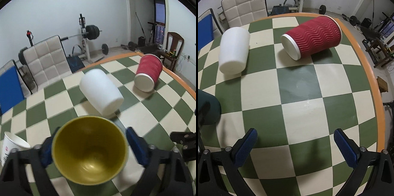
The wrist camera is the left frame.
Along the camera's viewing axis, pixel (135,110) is 21.7 centimetres out.
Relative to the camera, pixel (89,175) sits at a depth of 8.2 centimetres.
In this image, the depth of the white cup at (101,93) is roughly 18.0 centimetres.
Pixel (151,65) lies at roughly 22.4 centimetres from the camera.
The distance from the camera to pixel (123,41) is 234.3 centimetres.
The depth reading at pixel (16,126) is 20.2 centimetres.
